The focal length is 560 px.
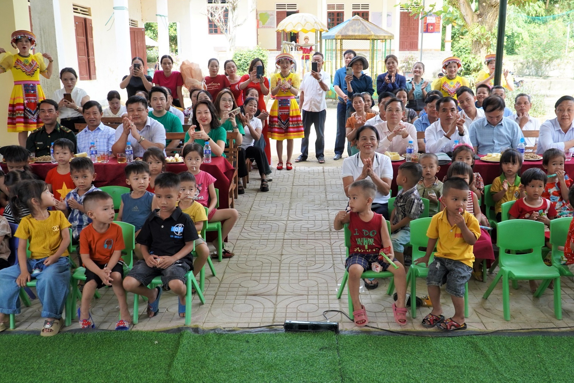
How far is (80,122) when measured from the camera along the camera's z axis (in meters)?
6.75

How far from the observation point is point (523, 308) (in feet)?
12.9

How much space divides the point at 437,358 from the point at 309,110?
20.2ft

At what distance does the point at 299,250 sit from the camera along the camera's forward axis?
16.9 feet

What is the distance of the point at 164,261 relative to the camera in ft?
12.2

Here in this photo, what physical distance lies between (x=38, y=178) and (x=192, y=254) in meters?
1.89

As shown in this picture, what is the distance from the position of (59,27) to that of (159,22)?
6.97m

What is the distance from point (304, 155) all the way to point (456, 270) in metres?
5.74

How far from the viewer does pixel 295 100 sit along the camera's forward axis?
8228 millimetres

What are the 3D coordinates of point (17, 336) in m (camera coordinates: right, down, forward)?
(-1.72, 0.93, 3.61)

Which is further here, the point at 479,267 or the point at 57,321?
the point at 479,267

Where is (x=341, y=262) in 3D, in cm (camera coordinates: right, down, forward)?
(48, 62, 484)

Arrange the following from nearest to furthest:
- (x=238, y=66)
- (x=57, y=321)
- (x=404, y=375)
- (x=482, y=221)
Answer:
(x=404, y=375) → (x=57, y=321) → (x=482, y=221) → (x=238, y=66)

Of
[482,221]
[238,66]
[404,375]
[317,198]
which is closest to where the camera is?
[404,375]

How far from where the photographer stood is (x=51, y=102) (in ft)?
18.4

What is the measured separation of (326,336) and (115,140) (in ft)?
10.9

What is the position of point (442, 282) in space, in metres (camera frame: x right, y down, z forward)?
(1.03, 0.60, 3.68)

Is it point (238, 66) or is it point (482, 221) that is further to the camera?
point (238, 66)

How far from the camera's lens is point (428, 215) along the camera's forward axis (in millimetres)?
4500

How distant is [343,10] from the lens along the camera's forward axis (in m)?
23.2

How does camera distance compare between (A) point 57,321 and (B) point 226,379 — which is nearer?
(B) point 226,379

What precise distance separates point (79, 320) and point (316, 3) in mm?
21287

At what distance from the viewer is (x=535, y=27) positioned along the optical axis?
14.6m
